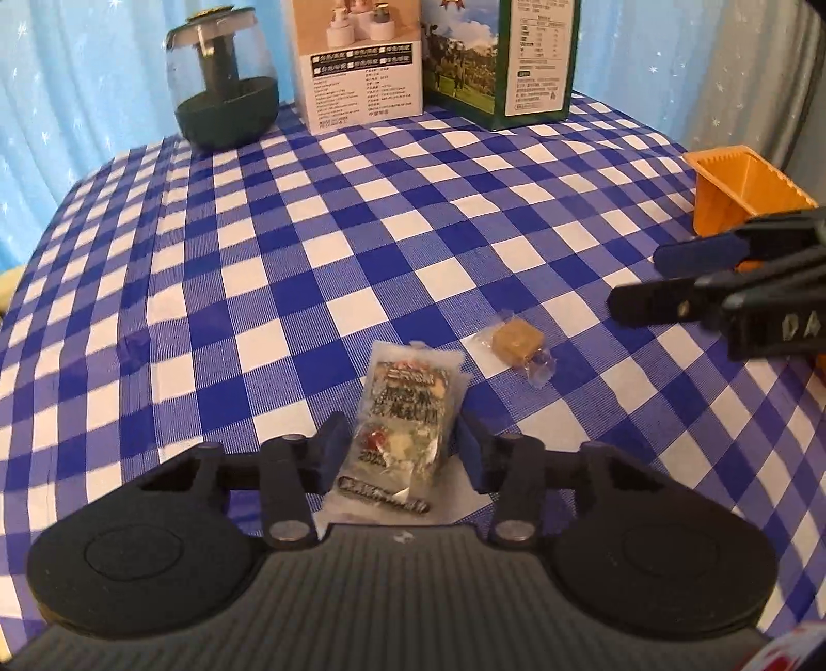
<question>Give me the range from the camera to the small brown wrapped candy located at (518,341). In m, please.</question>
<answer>0.186m</answer>
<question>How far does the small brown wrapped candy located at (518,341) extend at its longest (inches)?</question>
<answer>1.5in</answer>
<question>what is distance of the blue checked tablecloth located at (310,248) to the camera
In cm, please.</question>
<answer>24.5cm</answer>
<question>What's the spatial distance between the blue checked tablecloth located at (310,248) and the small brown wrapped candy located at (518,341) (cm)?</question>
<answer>14.4cm</answer>
